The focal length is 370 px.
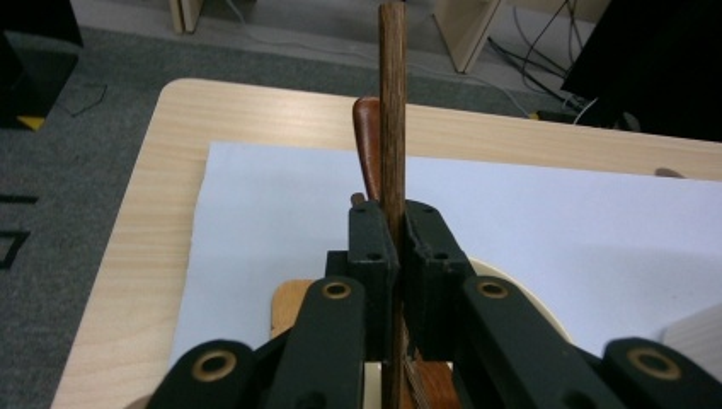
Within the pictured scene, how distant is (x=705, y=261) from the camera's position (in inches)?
12.65

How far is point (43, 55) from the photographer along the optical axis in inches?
45.80

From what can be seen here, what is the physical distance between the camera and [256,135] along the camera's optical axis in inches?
12.59

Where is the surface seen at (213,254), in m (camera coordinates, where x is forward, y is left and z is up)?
(0.228, 0.090, -0.031)

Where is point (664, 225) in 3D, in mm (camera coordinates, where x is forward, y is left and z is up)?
(339, -282, -19)

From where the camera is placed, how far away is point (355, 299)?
0.224 feet

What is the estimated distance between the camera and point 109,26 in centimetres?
136.0

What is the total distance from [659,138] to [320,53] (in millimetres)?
1350

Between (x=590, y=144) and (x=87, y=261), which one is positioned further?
(x=87, y=261)

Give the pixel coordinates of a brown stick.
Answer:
(392, 109)

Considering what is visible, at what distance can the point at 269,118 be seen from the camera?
0.337 meters

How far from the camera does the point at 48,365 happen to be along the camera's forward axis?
0.710 meters

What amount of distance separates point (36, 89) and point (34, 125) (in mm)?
146

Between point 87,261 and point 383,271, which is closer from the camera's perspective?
point 383,271

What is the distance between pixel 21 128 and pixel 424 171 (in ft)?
4.014

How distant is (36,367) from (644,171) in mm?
1048

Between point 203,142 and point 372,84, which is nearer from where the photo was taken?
point 203,142

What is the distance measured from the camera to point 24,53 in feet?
3.766
